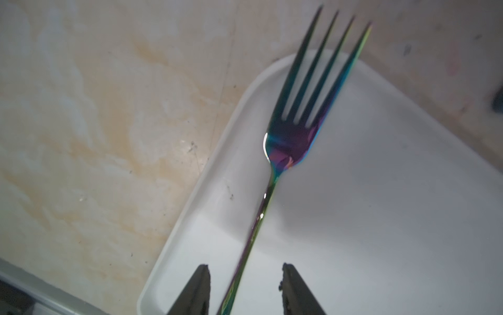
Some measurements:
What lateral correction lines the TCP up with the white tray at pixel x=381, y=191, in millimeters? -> 62 mm to the right.
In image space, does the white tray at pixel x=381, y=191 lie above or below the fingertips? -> Above.
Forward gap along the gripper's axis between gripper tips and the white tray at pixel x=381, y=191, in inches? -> 0.5 in.
